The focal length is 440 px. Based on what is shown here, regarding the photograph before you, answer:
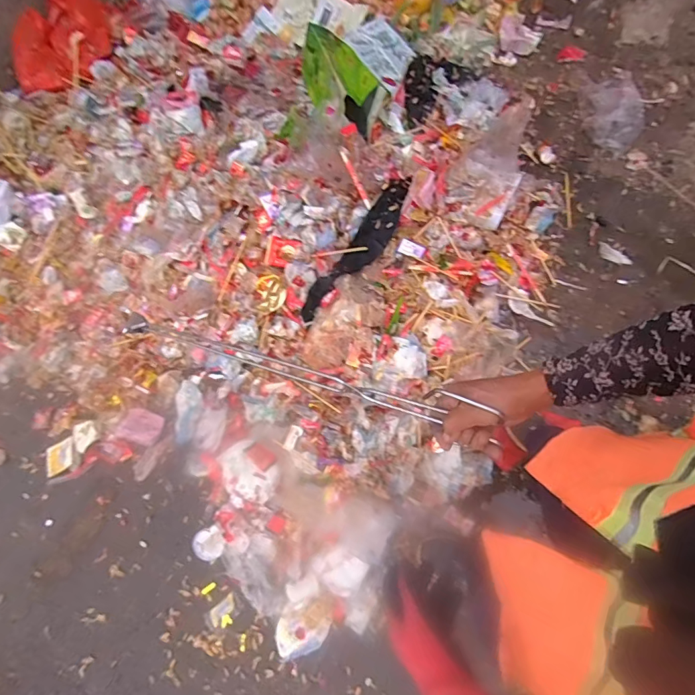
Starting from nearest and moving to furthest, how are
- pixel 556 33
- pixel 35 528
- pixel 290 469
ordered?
pixel 290 469
pixel 35 528
pixel 556 33

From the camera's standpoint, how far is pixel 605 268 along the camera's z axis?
4.882ft

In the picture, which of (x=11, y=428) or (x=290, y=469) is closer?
(x=290, y=469)

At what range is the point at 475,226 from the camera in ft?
4.820

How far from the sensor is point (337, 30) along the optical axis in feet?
5.484

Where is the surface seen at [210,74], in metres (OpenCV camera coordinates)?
(-0.457, -0.910, 1.461)

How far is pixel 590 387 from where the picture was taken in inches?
17.09

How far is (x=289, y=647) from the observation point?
116.1 cm

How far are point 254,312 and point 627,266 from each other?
1.256m

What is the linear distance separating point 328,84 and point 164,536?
147.2cm

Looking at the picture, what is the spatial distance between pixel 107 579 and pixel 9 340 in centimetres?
79.6

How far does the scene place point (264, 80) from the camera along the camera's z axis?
59.70 inches

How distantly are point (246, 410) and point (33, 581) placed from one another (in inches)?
31.99

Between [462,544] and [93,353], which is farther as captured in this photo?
[93,353]

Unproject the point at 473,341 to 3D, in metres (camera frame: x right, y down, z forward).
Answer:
(0.372, -0.019, 1.289)

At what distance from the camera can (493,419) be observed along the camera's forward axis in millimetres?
465

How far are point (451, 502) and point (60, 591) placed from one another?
1137 mm

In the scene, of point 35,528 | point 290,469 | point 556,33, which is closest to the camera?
point 290,469

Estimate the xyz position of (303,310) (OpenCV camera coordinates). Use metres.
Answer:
(-0.130, -0.111, 1.296)

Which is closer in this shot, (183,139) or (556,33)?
(183,139)

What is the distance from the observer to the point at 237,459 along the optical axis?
1.089 metres

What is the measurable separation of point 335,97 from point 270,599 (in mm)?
1489

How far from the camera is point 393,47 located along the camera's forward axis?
1.673 meters
